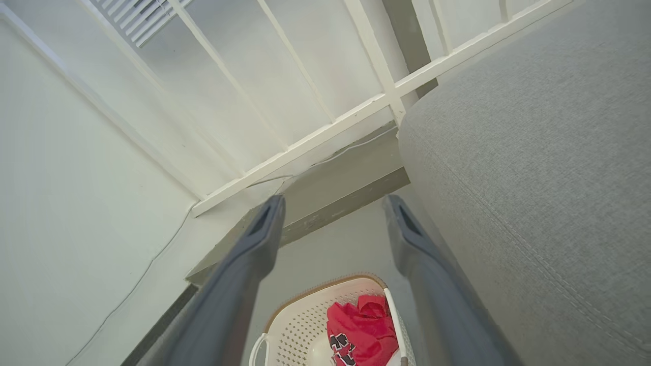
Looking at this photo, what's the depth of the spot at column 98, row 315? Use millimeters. The spot at column 98, row 315 is at a depth of 806 mm.
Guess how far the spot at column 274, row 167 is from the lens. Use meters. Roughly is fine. The distance from the camera to the spot at column 274, row 167 is 0.91 m.
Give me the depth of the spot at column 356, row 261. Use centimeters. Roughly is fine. Relative to the camera, the spot at column 356, row 261 sits at a depth of 71 cm.
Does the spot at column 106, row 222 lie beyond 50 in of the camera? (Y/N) N
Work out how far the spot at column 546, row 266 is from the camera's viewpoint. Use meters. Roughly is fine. In camera coordinates, the spot at column 546, row 266 has a depth of 0.19 m.
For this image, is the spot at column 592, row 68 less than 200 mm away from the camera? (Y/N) N
